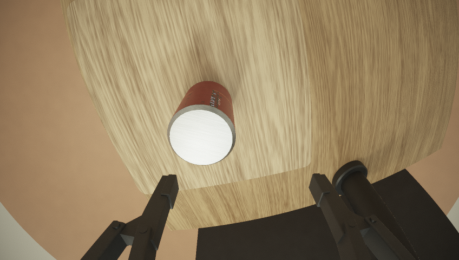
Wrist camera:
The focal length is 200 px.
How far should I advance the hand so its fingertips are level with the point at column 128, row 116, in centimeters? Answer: 19.2 centimeters.
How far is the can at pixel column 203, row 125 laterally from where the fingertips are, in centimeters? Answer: 3.6 centimeters left.
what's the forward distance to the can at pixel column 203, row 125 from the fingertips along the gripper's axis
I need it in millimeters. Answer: 85 millimeters.
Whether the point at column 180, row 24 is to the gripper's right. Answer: No.
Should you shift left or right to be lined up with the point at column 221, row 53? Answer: Left.
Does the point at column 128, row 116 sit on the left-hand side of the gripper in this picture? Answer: Yes.
